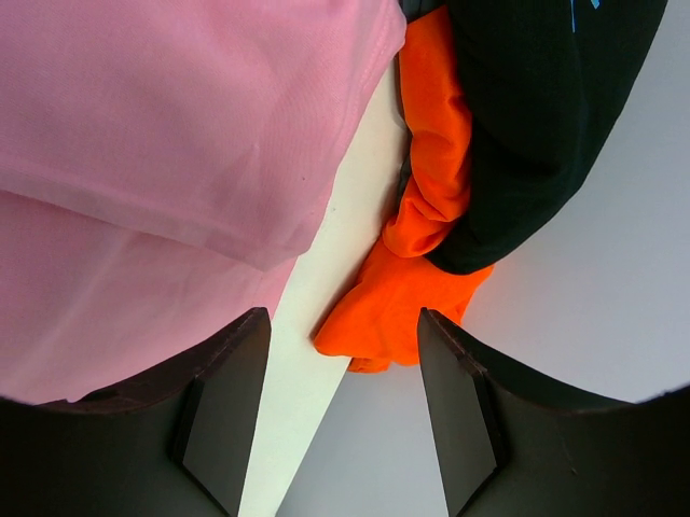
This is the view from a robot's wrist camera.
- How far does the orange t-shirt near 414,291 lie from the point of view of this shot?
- Around 0.308 m.
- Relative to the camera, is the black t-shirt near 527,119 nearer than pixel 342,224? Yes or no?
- Yes.
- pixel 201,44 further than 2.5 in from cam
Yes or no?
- Yes.
